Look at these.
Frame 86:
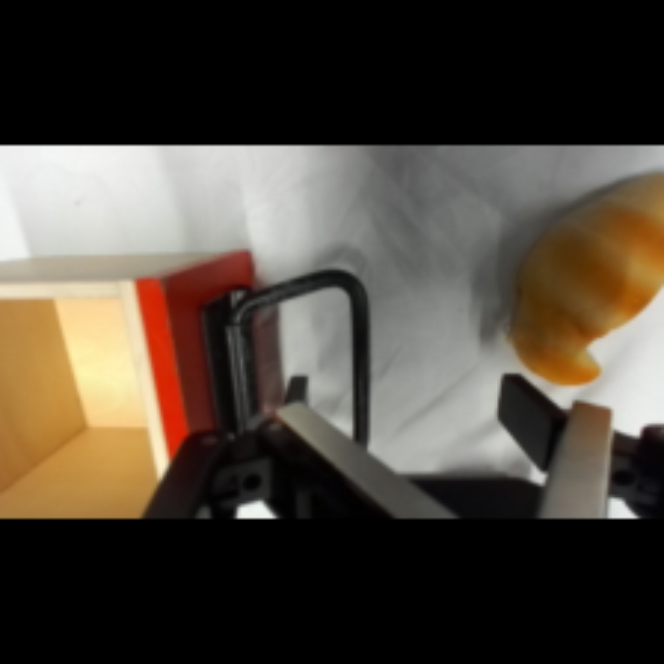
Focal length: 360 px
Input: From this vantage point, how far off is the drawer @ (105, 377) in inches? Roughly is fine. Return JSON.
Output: {"result_in": 9}
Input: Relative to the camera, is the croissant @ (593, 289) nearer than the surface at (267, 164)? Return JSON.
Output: {"result": true}
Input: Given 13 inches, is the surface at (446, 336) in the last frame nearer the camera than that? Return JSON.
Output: {"result": true}
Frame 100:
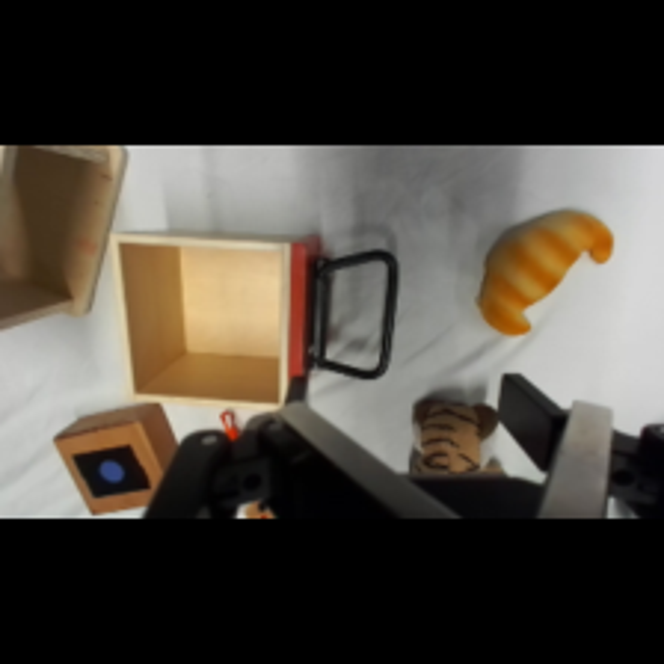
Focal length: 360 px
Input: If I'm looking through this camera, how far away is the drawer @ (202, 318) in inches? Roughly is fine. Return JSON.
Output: {"result_in": 13}
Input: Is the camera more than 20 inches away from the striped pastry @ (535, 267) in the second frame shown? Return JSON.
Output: {"result": false}
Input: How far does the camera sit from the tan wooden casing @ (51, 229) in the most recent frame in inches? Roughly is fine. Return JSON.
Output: {"result_in": 12}
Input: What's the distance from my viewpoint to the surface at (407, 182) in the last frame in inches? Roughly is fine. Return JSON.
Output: {"result_in": 11}
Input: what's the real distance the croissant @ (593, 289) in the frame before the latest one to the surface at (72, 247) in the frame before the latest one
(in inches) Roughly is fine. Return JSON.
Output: {"result_in": 10}
